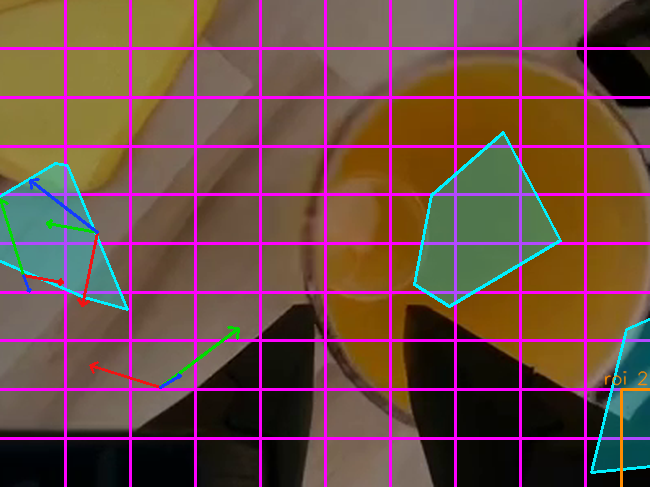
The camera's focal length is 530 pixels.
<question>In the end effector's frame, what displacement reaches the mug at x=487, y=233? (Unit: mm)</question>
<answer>Right 39 millimetres, up 5 millimetres and forward 51 millimetres</answer>
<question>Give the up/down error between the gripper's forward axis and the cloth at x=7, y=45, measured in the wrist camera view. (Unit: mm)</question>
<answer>Up 58 millimetres</answer>
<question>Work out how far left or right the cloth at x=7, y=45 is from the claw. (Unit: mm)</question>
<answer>Left 114 millimetres</answer>
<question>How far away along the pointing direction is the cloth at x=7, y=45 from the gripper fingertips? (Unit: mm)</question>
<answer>89 millimetres</answer>
